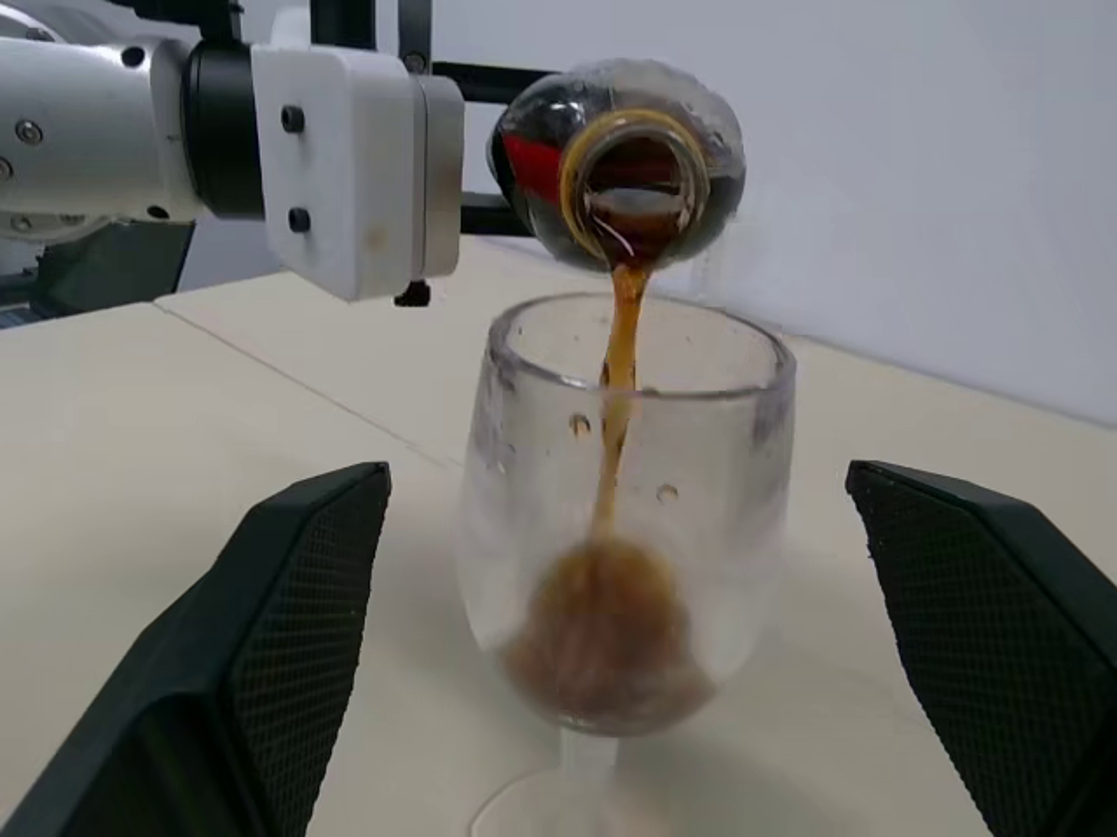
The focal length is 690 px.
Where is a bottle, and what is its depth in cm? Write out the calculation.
Position in the image: (603, 138)
Opposite edges: (613, 60), (620, 258)
Size in pixels = √((620 − 613)² + (258 − 60)²) = 198 px
Physical size ≈ 4.1 cm
Distance from the camera = focal length × physical size / size in pixels = 690 × 4.1 / 198 = 14.3 cm
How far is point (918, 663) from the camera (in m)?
0.084
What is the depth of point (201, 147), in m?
0.176
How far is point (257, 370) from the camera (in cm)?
49.9
